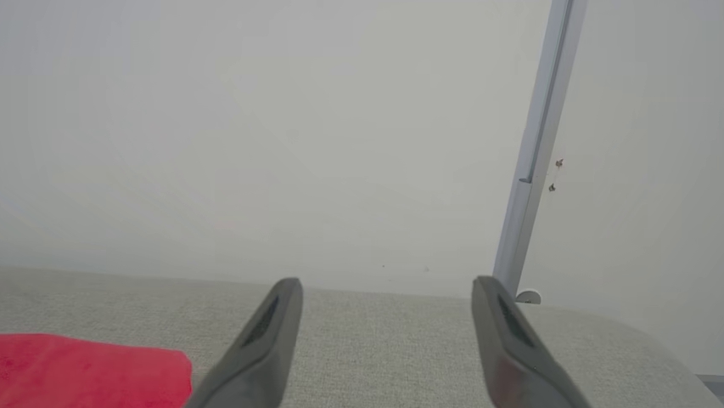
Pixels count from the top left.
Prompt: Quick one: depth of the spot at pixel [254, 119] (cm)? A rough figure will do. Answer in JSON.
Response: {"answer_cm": 55}

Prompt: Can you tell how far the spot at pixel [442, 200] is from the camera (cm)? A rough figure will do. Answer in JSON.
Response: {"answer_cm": 59}

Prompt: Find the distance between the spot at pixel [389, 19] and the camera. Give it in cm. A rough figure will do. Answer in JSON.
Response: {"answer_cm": 51}

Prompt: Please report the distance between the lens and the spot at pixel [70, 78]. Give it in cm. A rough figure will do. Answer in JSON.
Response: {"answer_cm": 53}

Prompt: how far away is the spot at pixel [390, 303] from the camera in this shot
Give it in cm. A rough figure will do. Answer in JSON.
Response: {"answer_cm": 44}

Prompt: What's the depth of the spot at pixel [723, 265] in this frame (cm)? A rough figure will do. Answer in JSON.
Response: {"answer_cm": 67}

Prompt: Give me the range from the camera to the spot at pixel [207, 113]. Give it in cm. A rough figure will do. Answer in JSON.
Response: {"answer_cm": 55}

